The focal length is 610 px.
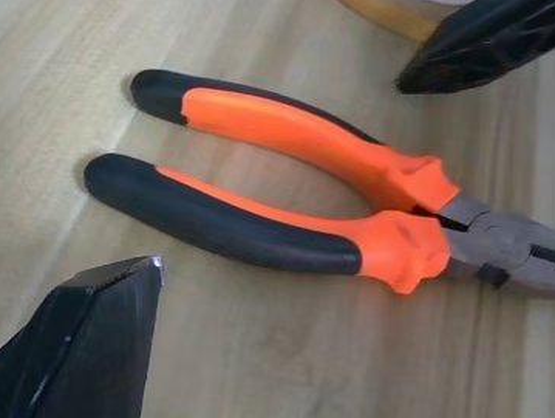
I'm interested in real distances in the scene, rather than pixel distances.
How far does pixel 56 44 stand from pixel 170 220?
86 mm

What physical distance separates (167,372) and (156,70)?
95 mm

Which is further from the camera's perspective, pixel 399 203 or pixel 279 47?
pixel 279 47

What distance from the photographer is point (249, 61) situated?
0.22m

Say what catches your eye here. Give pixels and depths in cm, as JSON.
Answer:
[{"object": "pliers", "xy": [404, 250], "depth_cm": 16.8}]

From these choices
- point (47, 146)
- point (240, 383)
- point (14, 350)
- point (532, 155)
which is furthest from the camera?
point (532, 155)

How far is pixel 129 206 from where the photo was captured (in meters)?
0.17

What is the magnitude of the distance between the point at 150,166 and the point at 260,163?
0.04m

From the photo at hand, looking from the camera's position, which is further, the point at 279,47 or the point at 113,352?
the point at 279,47

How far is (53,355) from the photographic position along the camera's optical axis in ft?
0.22

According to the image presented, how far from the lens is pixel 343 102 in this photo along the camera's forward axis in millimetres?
219

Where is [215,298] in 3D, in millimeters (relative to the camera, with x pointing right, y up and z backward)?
(-17, -25, -172)

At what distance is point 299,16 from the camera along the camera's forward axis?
240mm

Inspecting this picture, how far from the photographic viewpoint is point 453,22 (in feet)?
0.64

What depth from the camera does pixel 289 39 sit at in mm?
232

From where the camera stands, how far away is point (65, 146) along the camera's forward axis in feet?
0.62

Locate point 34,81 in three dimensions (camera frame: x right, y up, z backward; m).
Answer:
(-0.078, 0.041, -0.202)

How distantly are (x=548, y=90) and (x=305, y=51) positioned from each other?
0.10 m
